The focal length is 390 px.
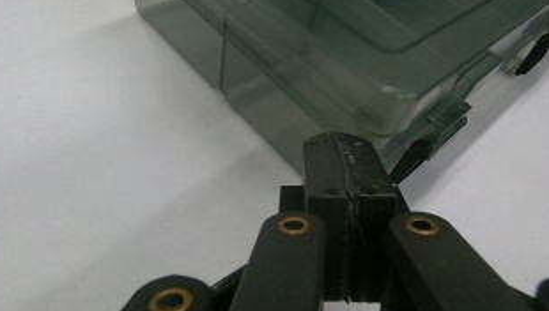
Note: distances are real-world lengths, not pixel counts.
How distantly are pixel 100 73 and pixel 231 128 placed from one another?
5.6 centimetres

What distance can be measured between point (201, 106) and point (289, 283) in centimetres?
10.8

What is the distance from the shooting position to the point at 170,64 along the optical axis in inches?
6.35

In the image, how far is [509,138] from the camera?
6.81 inches

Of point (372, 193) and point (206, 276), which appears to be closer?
point (372, 193)

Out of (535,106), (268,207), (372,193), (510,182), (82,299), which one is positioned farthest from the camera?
(535,106)

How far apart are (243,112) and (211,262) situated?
0.189 feet

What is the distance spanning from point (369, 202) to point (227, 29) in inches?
3.07

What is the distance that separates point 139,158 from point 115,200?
1.7 centimetres

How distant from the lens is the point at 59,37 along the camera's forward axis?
16.0cm

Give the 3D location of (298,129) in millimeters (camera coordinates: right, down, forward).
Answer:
(8, -8, 125)

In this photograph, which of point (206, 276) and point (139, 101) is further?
point (139, 101)

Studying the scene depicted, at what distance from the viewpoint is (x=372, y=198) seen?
72mm

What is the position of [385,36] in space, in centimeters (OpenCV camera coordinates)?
(3.9, -4.3, 13.5)

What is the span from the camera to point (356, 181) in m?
0.077

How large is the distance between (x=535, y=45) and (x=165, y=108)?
180 mm

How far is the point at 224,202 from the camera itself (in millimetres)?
129

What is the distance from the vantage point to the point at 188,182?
0.131 meters

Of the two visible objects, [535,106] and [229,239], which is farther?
[535,106]

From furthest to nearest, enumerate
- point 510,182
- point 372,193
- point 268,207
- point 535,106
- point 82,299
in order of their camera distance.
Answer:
1. point 535,106
2. point 510,182
3. point 268,207
4. point 82,299
5. point 372,193

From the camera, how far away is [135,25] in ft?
0.564

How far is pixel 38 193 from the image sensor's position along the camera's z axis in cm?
12.0

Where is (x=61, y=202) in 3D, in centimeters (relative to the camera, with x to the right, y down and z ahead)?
(-6.5, 1.4, 12.0)
